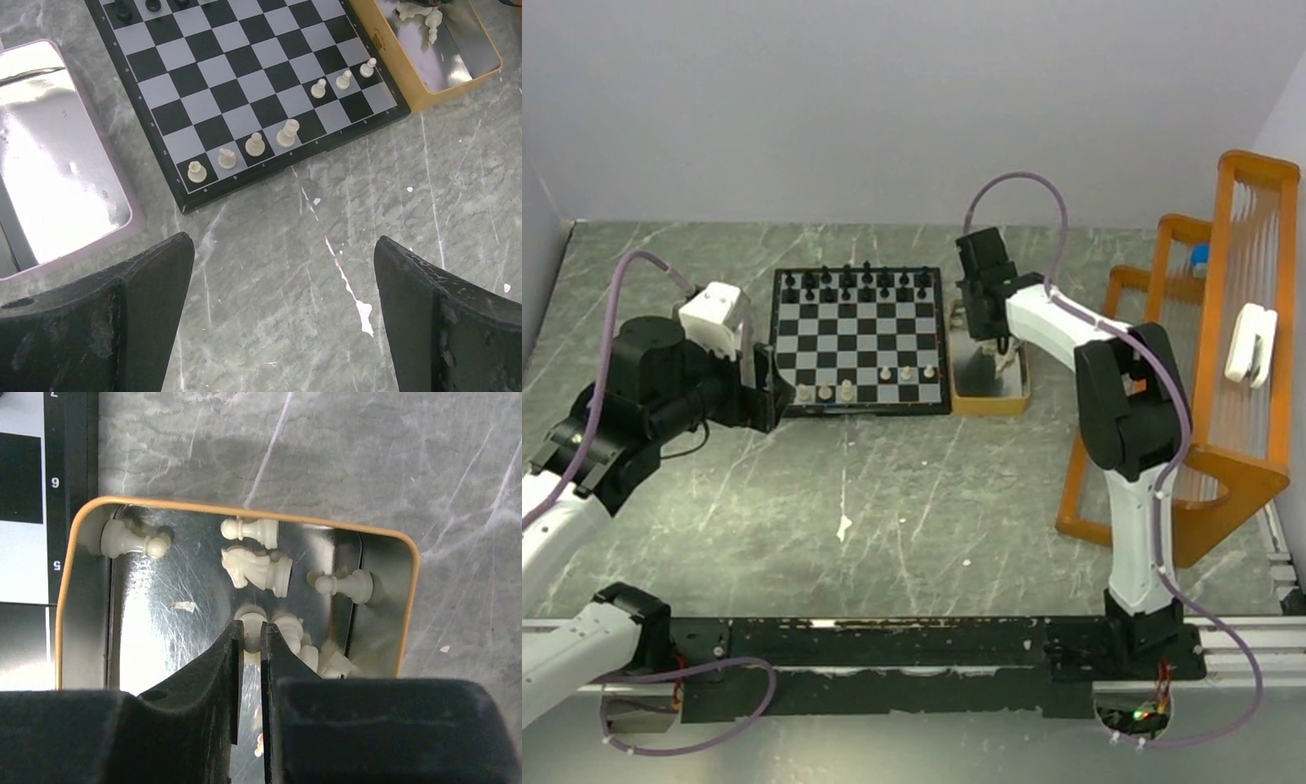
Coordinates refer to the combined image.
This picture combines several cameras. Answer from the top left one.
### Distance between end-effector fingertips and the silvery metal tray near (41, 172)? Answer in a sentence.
The silvery metal tray near (41, 172) sits 31 centimetres from the gripper's fingertips.

